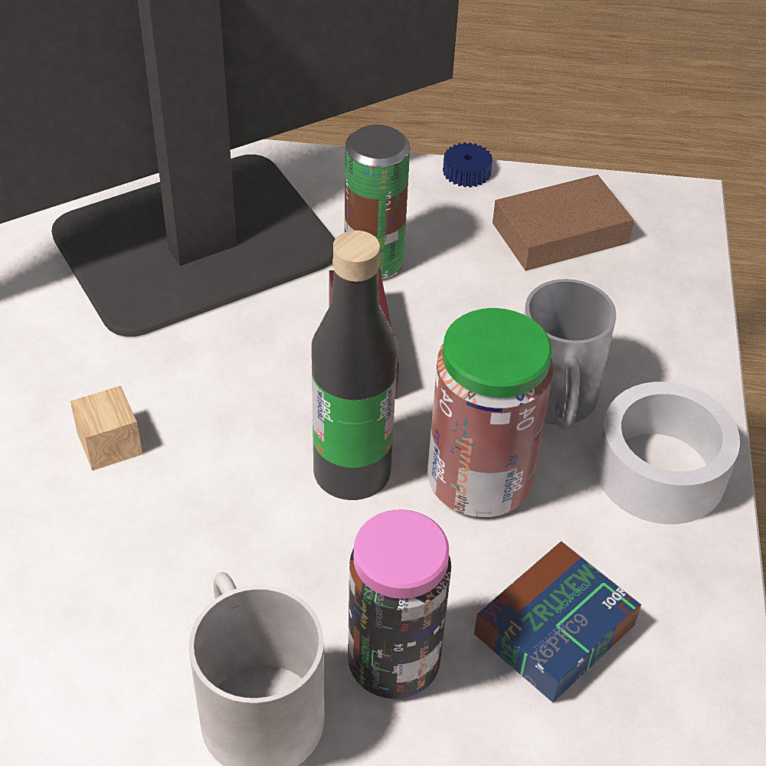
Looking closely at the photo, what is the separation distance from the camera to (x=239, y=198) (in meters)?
1.215

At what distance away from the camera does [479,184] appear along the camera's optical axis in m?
1.253

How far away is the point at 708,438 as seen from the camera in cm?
101.9

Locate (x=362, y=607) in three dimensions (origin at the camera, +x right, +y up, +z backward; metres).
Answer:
(-0.013, -0.139, -0.818)

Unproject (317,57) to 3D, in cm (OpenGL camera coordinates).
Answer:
(-5.5, 27.3, -110.9)

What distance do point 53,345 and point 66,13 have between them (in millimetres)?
278

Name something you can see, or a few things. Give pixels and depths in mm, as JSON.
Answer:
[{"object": "mug", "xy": [258, 663], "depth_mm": 897}, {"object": "block", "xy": [106, 427], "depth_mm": 989}]

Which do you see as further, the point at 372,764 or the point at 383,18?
the point at 383,18

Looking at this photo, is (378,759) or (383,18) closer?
(378,759)

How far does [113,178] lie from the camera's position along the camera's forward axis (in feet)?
3.559

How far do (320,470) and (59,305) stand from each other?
0.981 ft

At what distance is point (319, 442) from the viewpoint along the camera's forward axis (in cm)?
96.9

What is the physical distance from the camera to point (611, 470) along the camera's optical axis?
99.0 centimetres

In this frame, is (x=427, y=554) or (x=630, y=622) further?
(x=630, y=622)

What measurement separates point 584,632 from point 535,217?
0.426 meters

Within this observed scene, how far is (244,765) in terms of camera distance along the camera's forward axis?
2.754ft

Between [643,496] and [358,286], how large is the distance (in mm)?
282

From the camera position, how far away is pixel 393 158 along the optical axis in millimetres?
1065
